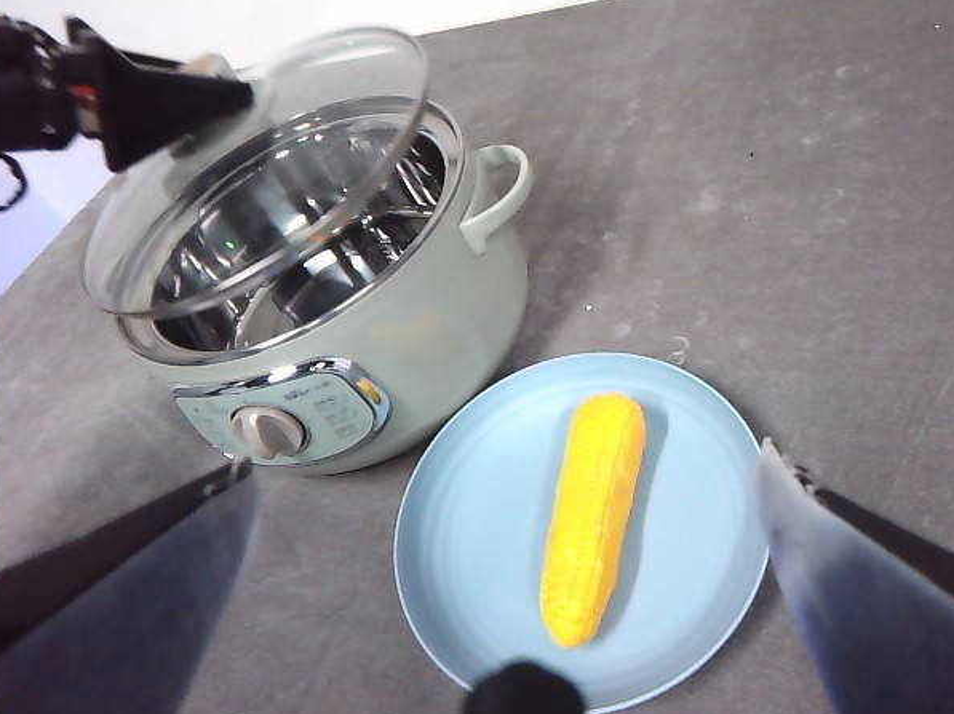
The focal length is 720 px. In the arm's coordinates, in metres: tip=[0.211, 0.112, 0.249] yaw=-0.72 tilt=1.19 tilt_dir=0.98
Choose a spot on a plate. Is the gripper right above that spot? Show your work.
Plate: pixel (469, 531)
Spot straight below the gripper: below the picture
Offset right in the picture ≈ -0.097 m
Offset up in the picture ≈ 0.137 m
Picture right, in the arm's axes = (cos(yaw), sin(yaw)) = (cos(-0.72), sin(-0.72)) = (0.752, -0.659)
Picture up, in the arm's axes = (-sin(yaw), cos(yaw)) = (0.659, 0.752)
Move = offset right × picture right + offset up × picture up = -0.097 × (0.752, -0.659) + 0.137 × (0.659, 0.752) = (0.017, 0.167) m
Target = tip + move = (0.211, 0.112) + (0.017, 0.167) = (0.228, 0.279) m
Distance to move = √(0.017² + 0.167²) = 0.168 m
Lined up (within 0.02 m)? 0.168 ≥ 0.02, so no
